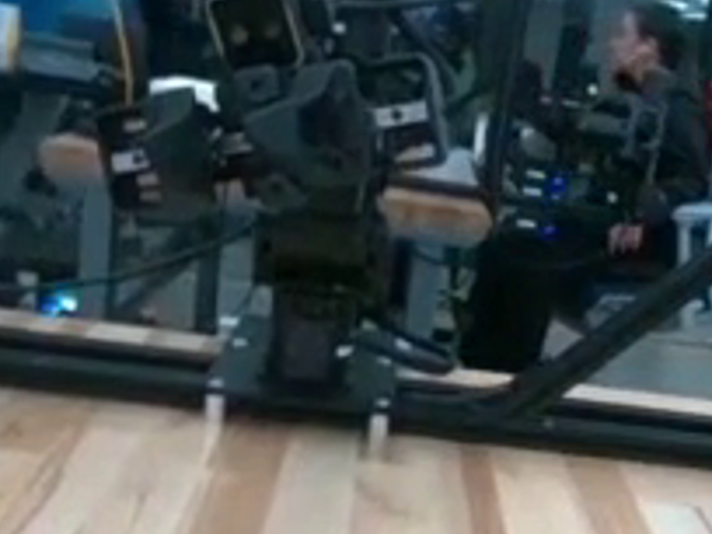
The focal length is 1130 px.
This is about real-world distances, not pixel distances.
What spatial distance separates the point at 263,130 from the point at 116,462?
0.219m

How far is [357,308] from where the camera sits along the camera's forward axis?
737 mm

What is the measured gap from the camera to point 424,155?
60.1 centimetres

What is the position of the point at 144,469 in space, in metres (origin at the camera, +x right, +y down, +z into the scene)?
(-0.117, 0.116, 0.658)

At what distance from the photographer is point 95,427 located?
721 millimetres

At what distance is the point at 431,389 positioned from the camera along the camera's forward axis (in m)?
0.792

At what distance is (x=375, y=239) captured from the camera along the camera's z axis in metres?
0.720

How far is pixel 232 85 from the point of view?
626 mm

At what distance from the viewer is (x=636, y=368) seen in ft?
2.940

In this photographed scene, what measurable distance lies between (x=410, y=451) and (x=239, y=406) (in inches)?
4.49

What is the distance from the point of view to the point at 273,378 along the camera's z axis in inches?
29.15

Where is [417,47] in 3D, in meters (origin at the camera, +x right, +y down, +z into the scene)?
(0.038, -0.123, 0.668)

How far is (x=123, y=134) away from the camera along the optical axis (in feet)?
2.055

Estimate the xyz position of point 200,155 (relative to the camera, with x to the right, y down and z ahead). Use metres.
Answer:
(-0.077, -0.055, 0.618)
